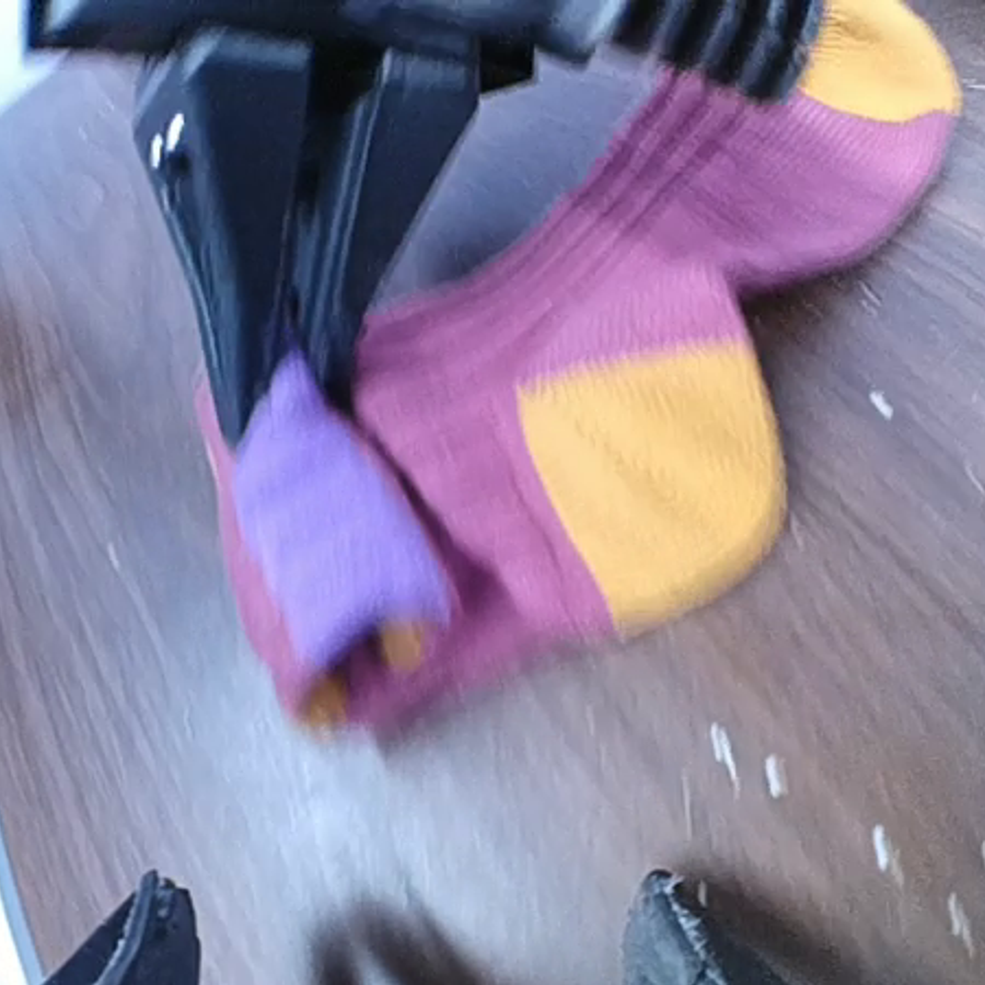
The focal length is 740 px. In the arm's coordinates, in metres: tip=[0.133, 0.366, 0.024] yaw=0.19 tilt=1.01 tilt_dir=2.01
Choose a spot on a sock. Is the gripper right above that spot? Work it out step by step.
Sock: at (568, 414)
Going straight down, the gripper lands at: (445, 918)
Offset right in the picture ≈ 0.031 m
Offset up in the picture ≈ 0.080 m
Picture right, in the arm's axes = (cos(yaw), sin(yaw)) = (cos(0.19), sin(0.19)) = (0.982, 0.189)
Picture up, in the arm's axes = (-sin(yaw), cos(yaw)) = (-0.189, 0.982)
Move = offset right * picture right + offset up * picture up = 0.031 * (0.982, 0.189) + 0.080 * (-0.189, 0.982) = (0.015, 0.084) m
New position = tip + move = (0.133, 0.366) + (0.015, 0.084) = (0.148, 0.450) m
Distance to move = sqrt(0.015^2 + 0.084^2) = 0.085 m
Lined up (within 0.02 m)? 0.085 >= 0.02, so no
